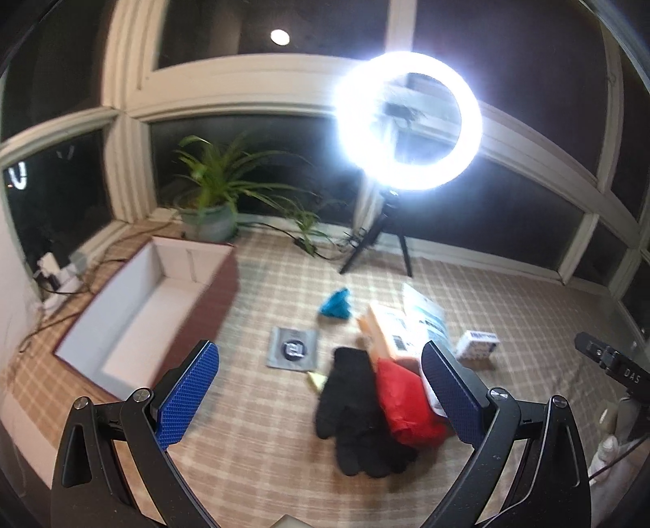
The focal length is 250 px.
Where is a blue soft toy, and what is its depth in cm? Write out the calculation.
Location: (337, 307)
Edge pixels: (321, 305), (349, 303)
Apparent span = sqrt((349 - 321)^2 + (305 - 303)^2) = 28 px
Real span ≈ 4.9 cm
Distance = focal length * real span / apparent span = 250 * 4.9 / 28 = 43.8 cm
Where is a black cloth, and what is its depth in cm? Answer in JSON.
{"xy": [348, 413], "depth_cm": 27.8}
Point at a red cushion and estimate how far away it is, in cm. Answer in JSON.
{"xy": [414, 424], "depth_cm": 22.7}
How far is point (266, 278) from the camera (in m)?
0.510
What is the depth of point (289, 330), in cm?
39.7
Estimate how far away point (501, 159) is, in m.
0.479
